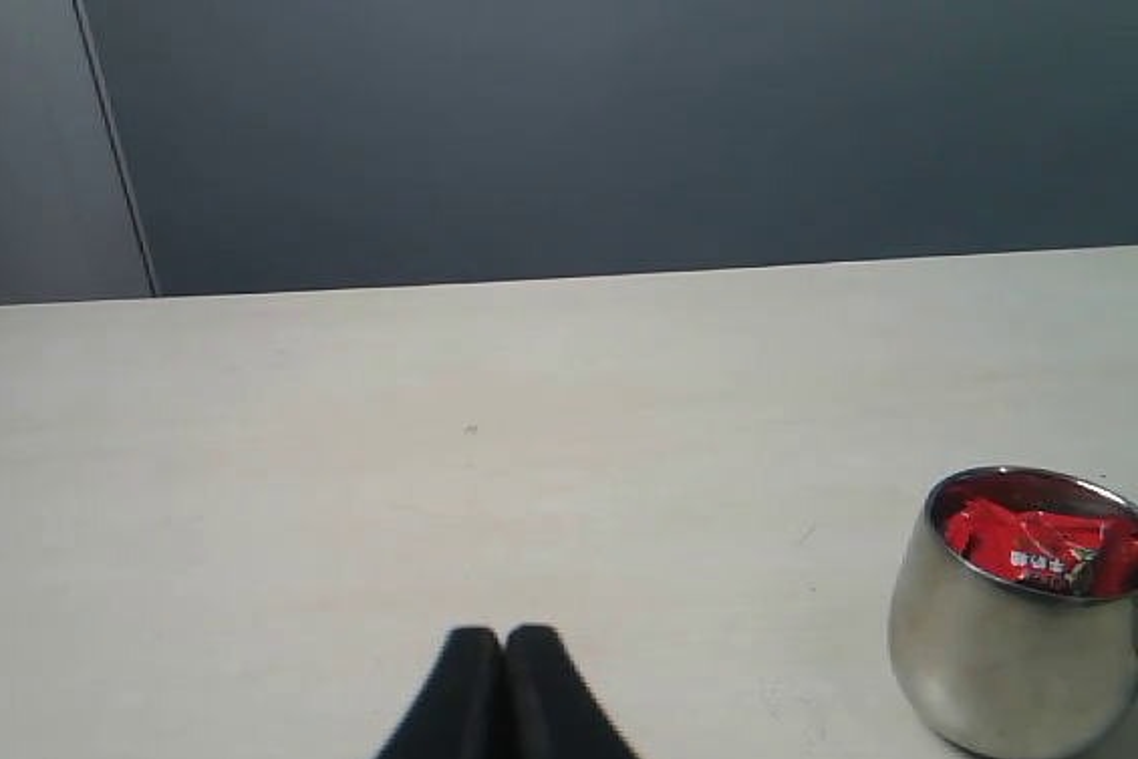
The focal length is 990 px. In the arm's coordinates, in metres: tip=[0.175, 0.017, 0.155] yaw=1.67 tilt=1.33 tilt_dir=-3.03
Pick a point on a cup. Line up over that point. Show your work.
Cup: pixel (1016, 645)
Spot straight below the gripper: below the picture
Error right in the picture ≈ 0.158 m
Error up in the picture ≈ 0.139 m
Picture right, in the arm's axes = (cos(yaw), sin(yaw)) = (cos(1.67), sin(1.67)) = (-0.099, 0.995)
Picture up, in the arm's axes = (-sin(yaw), cos(yaw)) = (-0.995, -0.099)
Move = error right × picture right + error up × picture up = 0.158 × (-0.099, 0.995) + 0.139 × (-0.995, -0.099) = (-0.154, 0.143) m
New position = tip + move = (0.175, 0.017) + (-0.154, 0.143) = (0.021, 0.160) m
Length of the move = √((-0.154)² + 0.143²) = 0.210 m
Already lined up (within 0.02 m)? 0.210 ≥ 0.02, so no
